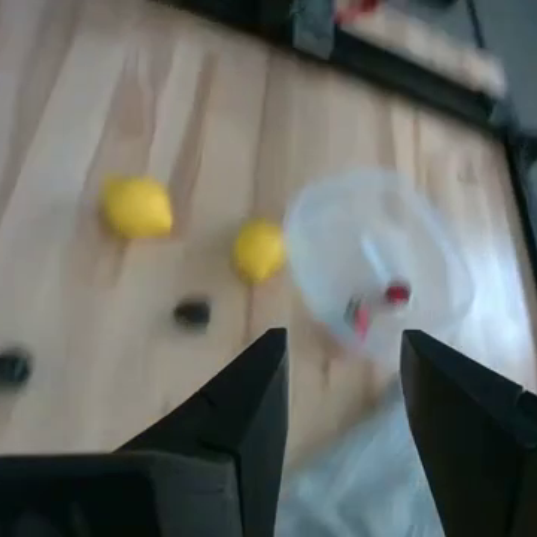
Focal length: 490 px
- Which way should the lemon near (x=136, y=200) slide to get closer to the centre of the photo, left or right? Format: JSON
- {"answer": "right"}
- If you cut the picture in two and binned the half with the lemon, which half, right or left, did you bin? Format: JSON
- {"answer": "left"}
